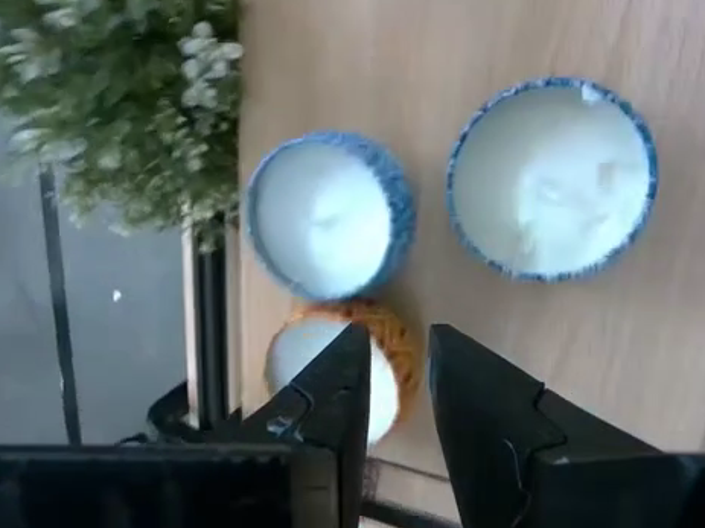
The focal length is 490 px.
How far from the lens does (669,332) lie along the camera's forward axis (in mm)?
170

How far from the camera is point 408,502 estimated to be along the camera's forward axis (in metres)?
0.227

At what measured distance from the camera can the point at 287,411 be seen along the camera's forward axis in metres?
0.067

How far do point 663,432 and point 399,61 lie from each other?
16.8 cm

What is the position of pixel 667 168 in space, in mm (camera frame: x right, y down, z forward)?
(103, -31, 159)

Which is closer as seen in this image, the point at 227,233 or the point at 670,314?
the point at 670,314

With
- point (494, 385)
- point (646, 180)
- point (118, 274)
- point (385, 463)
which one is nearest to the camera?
point (494, 385)

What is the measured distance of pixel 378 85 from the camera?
0.188 metres

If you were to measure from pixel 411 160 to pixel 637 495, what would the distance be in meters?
0.161

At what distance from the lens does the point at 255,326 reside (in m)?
0.231

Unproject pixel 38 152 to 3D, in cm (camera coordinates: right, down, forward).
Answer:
(-11.7, -4.1, 18.3)

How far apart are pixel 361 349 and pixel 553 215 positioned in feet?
0.298

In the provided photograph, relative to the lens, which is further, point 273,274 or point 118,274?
point 118,274

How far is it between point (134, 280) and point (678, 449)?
5.232 ft

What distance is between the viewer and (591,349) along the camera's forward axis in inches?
7.12

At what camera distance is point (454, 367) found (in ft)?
0.275

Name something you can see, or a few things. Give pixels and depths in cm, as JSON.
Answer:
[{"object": "orange-rimmed cup", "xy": [382, 330], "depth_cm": 17.8}]

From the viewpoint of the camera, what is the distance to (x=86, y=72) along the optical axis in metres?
0.172
